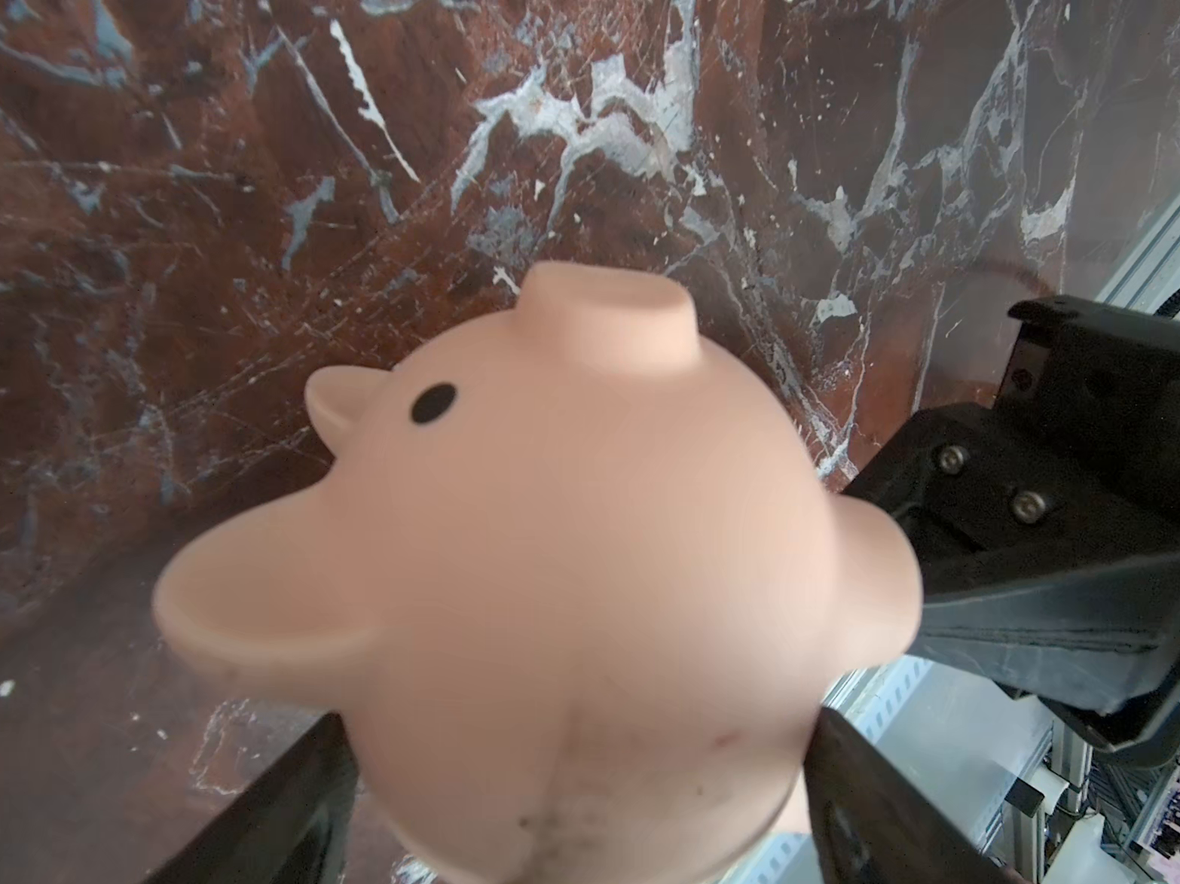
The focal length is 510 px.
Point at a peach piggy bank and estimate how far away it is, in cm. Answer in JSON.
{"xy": [575, 591], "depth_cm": 6.2}
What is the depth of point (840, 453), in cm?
24.7
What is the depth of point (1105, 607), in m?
0.105
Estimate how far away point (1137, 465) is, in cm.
11.1
